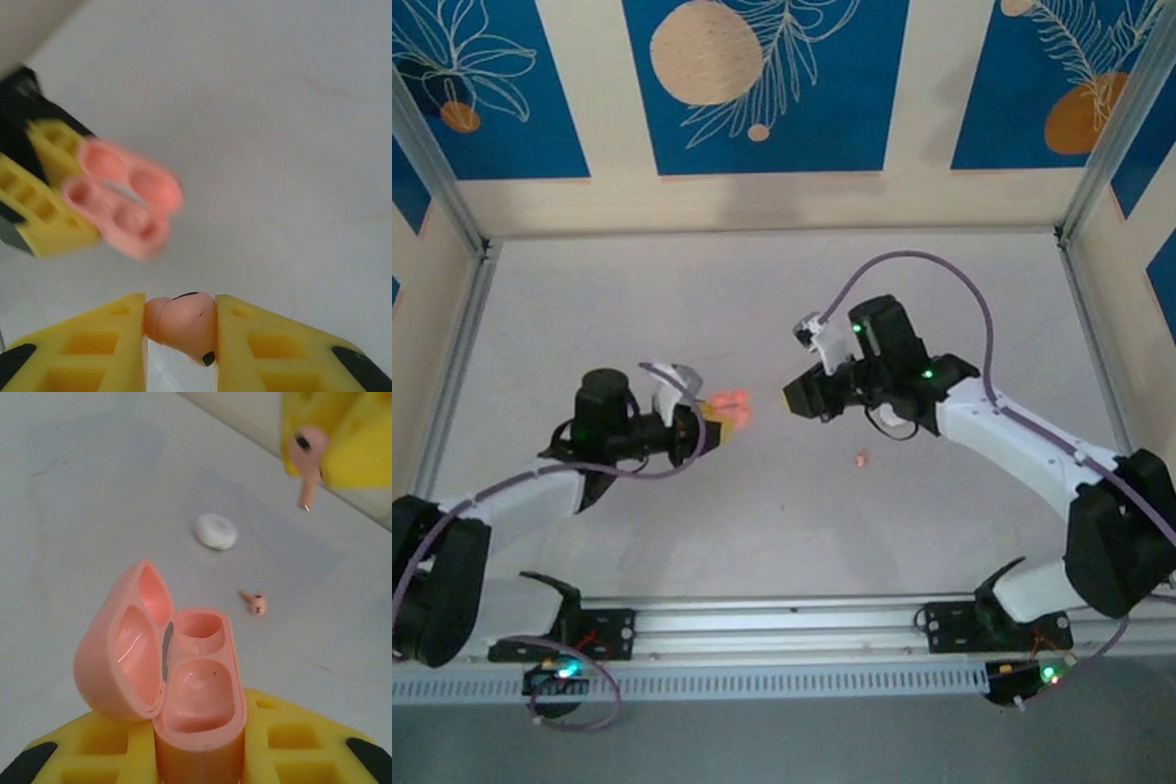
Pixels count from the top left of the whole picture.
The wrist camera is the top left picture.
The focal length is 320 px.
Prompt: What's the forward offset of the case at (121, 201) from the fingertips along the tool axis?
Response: 2.9 inches.

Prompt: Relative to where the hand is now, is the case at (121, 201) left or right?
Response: Left.

